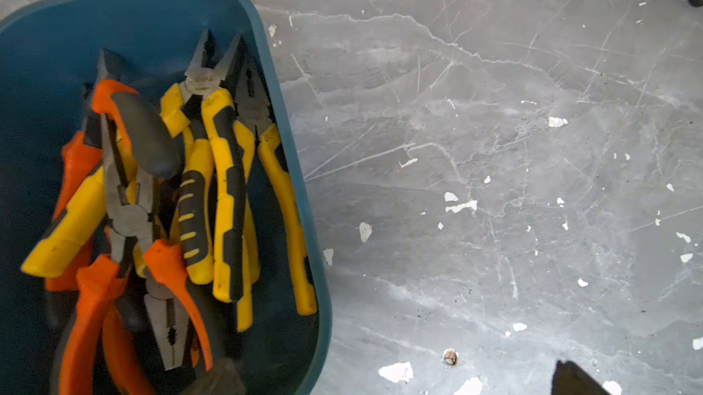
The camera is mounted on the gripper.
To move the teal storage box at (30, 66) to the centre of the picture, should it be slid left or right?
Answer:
right
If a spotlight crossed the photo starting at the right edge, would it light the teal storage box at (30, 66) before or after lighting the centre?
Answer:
after
